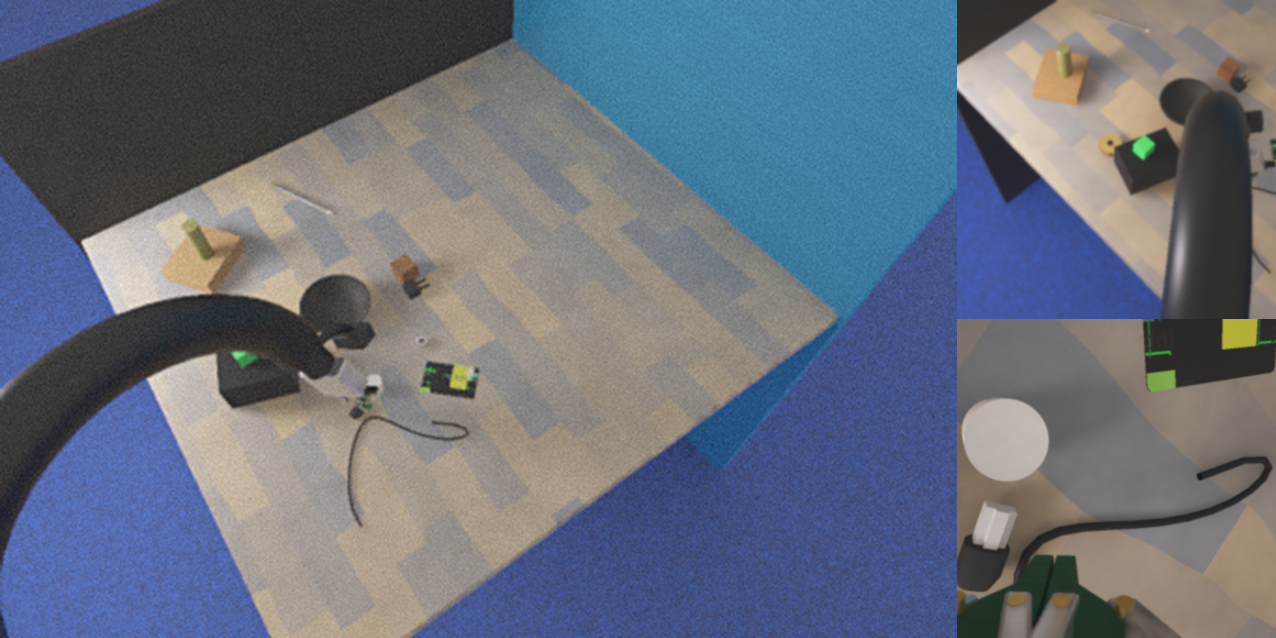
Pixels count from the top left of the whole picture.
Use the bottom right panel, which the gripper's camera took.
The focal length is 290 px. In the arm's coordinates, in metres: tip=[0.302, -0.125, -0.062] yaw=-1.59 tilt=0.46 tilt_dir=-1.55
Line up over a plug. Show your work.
Plug: pixel (985, 548)
Where the gripper would land: (1031, 529)
Gap right in the image ~ -0.020 m
Gap up in the image ~ 0.003 m
Image right, in the arm's axes = (cos(yaw), sin(yaw)) = (cos(-1.59), sin(-1.59)) = (-0.019, -1.000)
Image up, in the arm's axes = (-sin(yaw), cos(yaw)) = (1.000, -0.019)
Move = gap right * image right + gap up * image up = -0.020 * (-0.019, -1.000) + 0.003 * (1.000, -0.019) = (0.003, 0.020) m
New position = tip + move = (0.302, -0.125) + (0.003, 0.020) = (0.305, -0.105) m
Length of the move = sqrt(0.003**2 + 0.020**2) = 0.02022 m
Already lined up (within 0.02 m)? 0.02022 >= 0.02, so no
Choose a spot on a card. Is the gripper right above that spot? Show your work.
Card: pixel (1207, 350)
Where the gripper would land: (1031, 529)
Gap right in the image ~ 0.089 m
Gap up in the image ~ 0.078 m
Image right, in the arm's axes = (cos(yaw), sin(yaw)) = (cos(-1.59), sin(-1.59)) = (-0.019, -1.000)
Image up, in the arm's axes = (-sin(yaw), cos(yaw)) = (1.000, -0.019)
Move = gap right * image right + gap up * image up = 0.089 * (-0.019, -1.000) + 0.078 * (1.000, -0.019) = (0.076, -0.090) m
New position = tip + move = (0.302, -0.125) + (0.076, -0.090) = (0.378, -0.215) m
Length of the move = sqrt(0.076**2 + (-0.090)**2) = 0.118 m
Lined up (within 0.02 m)? 0.118 >= 0.02, so no
